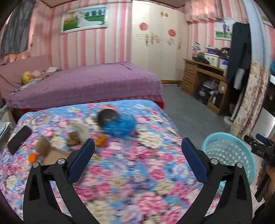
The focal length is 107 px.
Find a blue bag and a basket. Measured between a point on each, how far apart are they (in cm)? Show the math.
Blue bag: pixel (118, 126), depth ~ 28.7 cm
Basket: pixel (215, 134), depth ~ 30.2 cm
Gap in the image plane ~ 33.5 cm
Depth gap = 30.2 - 28.7 = 1.5 cm
Total distance = sqrt(gap in the image plane**2 + depth gap**2) = sqrt(33.5**2 + 1.5**2) = 33.5 cm
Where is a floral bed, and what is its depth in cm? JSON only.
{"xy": [154, 172], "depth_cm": 20.7}
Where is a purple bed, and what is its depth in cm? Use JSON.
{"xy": [86, 83], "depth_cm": 90.4}
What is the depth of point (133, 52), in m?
2.089
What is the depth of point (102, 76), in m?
1.046
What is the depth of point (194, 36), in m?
2.001
